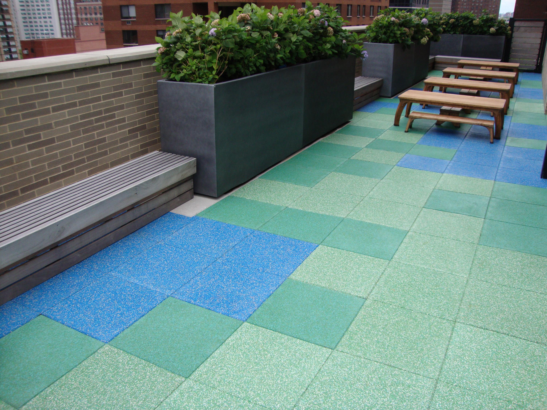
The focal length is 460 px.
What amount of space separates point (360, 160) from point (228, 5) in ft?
180

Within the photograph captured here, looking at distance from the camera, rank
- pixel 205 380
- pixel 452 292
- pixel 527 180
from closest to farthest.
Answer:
1. pixel 205 380
2. pixel 452 292
3. pixel 527 180

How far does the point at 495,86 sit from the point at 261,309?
7.78 metres

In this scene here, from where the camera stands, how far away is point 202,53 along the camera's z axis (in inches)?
187

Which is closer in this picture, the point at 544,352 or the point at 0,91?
the point at 544,352

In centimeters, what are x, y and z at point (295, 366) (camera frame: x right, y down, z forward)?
(12, 92, 263)

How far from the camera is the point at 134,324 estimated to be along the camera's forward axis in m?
2.98

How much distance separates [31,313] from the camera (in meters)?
3.08

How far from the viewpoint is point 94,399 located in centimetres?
239

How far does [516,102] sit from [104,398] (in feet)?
34.3

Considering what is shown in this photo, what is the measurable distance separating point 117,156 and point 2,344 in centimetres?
235

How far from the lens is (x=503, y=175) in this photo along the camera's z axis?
5.85 m

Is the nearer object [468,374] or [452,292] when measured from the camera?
[468,374]

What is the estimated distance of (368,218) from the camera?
180 inches

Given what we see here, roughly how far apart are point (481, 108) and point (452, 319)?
4.96m

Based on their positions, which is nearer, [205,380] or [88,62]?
[205,380]

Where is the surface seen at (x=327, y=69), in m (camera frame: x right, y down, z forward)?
(0.80, -2.03, 6.89)

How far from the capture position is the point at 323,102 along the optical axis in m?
7.02

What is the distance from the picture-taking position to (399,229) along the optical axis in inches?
171

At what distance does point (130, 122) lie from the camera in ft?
15.7

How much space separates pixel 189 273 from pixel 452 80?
7.78m

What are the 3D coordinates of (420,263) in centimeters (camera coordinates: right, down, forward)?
(120, 48, 376)

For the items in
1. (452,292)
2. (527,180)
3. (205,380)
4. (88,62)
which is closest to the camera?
(205,380)
